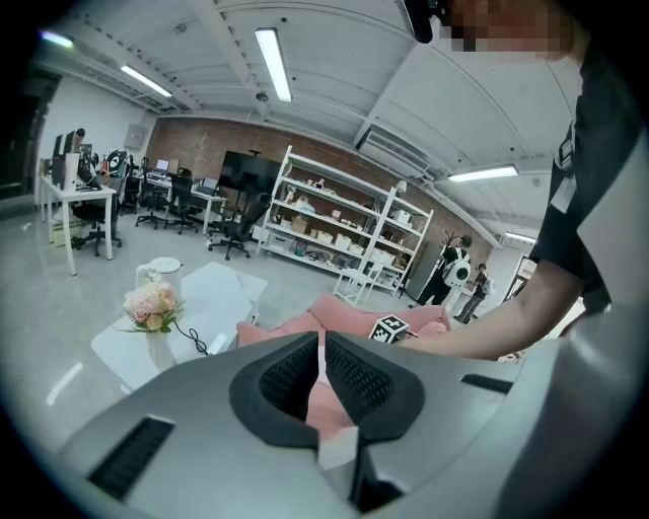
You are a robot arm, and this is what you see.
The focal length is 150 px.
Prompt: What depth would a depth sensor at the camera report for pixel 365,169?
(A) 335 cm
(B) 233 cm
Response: (A)

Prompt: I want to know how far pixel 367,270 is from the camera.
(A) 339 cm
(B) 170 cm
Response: (A)

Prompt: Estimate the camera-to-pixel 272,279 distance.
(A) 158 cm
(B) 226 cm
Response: (B)

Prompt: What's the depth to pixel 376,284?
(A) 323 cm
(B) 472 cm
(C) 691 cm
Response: (A)

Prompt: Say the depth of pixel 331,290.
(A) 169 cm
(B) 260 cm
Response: (B)

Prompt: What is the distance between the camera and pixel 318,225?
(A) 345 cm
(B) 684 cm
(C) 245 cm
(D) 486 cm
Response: (A)

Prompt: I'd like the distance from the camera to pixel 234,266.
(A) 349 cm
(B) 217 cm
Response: (B)

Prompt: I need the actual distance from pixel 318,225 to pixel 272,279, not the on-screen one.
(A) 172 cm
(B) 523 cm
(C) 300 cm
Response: (A)

